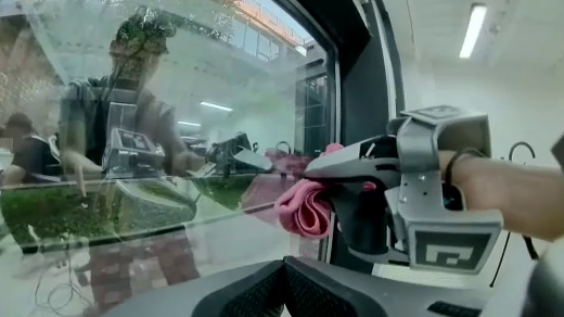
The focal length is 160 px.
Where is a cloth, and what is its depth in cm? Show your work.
Pixel: (306, 206)
Edges: (274, 208), (330, 208)
Size in pixels = 330 − 274 = 56 px
Physical size ≈ 6.1 cm
Distance from the camera = focal length × physical size / size in pixels = 160 × 6.1 / 56 = 17.4 cm
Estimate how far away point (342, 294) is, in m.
0.060
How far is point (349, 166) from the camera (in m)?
0.145
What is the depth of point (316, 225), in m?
0.164
